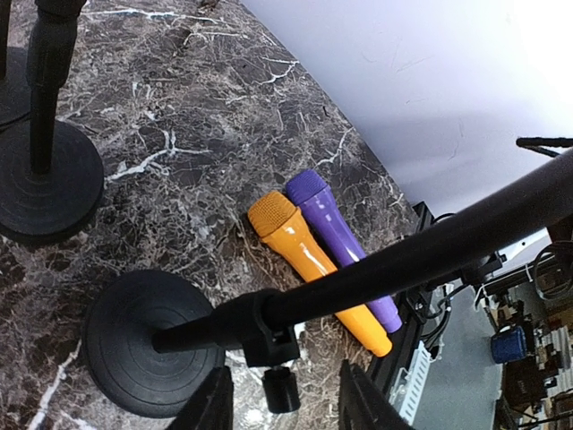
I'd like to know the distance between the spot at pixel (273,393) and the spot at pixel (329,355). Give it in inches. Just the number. 9.2
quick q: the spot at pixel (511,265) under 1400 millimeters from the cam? yes
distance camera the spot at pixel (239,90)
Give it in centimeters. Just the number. 40.1
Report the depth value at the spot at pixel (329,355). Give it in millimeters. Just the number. 302
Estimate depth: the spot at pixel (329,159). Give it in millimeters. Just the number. 466
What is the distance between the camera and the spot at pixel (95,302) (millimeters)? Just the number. 179
